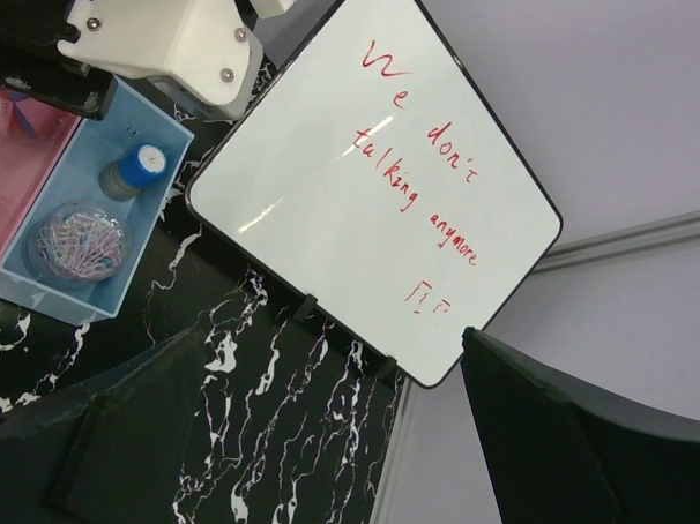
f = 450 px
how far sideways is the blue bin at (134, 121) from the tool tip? 16.0 centimeters left
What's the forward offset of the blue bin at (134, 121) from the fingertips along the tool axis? 25.5 centimeters
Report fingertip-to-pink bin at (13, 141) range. 33.8 centimeters
